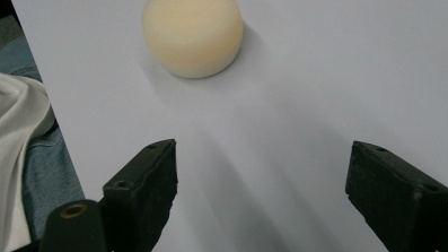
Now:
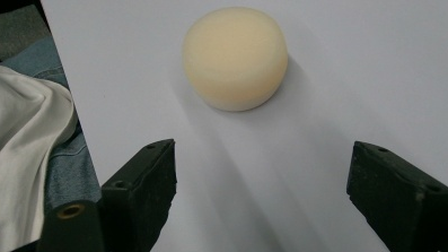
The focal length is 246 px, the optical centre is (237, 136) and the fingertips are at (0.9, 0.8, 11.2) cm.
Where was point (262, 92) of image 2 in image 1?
[220, 54]
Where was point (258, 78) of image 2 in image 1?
[214, 40]
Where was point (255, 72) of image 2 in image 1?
[210, 34]
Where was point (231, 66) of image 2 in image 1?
[187, 30]
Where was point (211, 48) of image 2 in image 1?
[167, 14]
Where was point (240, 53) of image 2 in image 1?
[195, 17]
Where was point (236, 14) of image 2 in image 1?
out of view
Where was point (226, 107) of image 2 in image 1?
[188, 74]
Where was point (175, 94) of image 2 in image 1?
[141, 69]
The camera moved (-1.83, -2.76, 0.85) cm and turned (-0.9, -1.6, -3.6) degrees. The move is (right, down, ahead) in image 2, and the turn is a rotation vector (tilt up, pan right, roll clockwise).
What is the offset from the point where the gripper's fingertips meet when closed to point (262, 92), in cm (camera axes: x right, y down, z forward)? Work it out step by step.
Same point in image 1: (220, 54)
Lens distortion: small
Without the rotation = (220, 54) rotated by (0.9, 1.6, 3.6) degrees = (232, 49)
Parallax in y = 49 - 92 = -43 px
Pixels from centre = 49 - 136 = -87 px
Depth = (focal length × move down - pixels from centre × move ahead) / parallax = (246 × (-2.76) - (-87) × 0.85) / (-43) = (-678.96 - (-73.95)) / (-43) = -605.01 / (-43) = 14.1 cm
Right of the camera = (x - centre x) × depth / focal length = (262 - 237) × 14.1 / 246 = 1.4 cm
Down from the camera = (y - centre y) × depth / focal length = (92 - 136) × 14.1 / 246 = -2.5 cm
Offset = (right, down, depth) - fingertips = (1.4, -2.5, 14.1) - (0.9, 0.8, 11.2) = (0.5, -3.3, 2.9) cm
Between the fingers? no
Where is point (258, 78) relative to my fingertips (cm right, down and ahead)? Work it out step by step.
Same point in image 1: (214, 40)
Lens distortion: small
Without the rotation = (214, 40) rotated by (0.9, 1.6, 3.6) degrees = (227, 35)
Parallax in y = 35 - 78 = -43 px
Pixels from centre = 35 - 136 = -101 px
Depth = (focal length × move down - pixels from centre × move ahead) / parallax = (246 × (-2.76) - (-101) × 0.85) / (-43) = (-678.96 - (-85.85)) / (-43) = -593.11 / (-43) = 13.8 cm
Right of the camera = (x - centre x) × depth / focal length = (258 - 237) × 13.8 / 246 = 1.2 cm
Down from the camera = (y - centre y) × depth / focal length = (78 - 136) × 13.8 / 246 = -3.3 cm
Offset = (right, down, depth) - fingertips = (1.2, -3.3, 13.8) - (0.9, 0.8, 11.2) = (0.3, -4.1, 2.6) cm
Between the fingers? no
